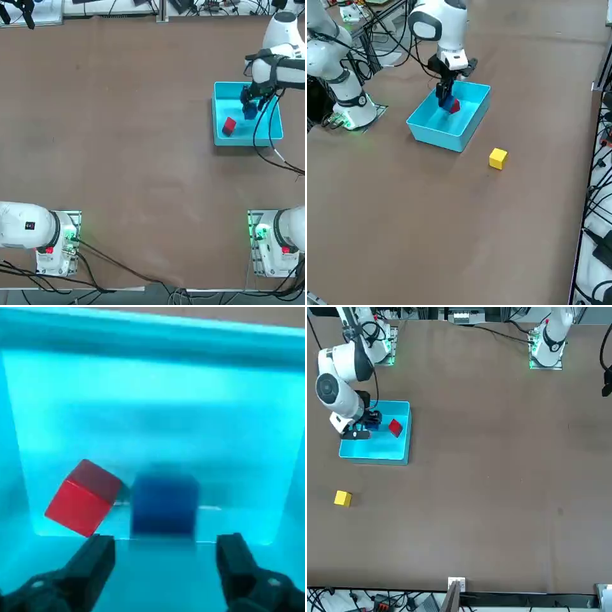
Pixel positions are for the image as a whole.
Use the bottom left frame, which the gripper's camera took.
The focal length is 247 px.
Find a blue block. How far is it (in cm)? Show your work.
Pixel: (163, 503)
Endpoints: (132, 504), (197, 508)
Apparent size = sqrt((197 - 132)**2 + (508 - 504)**2) = 65 px
Physical size ~ 6.8 cm
Distance from the camera = focal length * physical size / apparent size = 247 * 6.8 / 65 = 25.8 cm
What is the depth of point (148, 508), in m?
0.249
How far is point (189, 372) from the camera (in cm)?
23.3
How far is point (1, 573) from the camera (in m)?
0.244
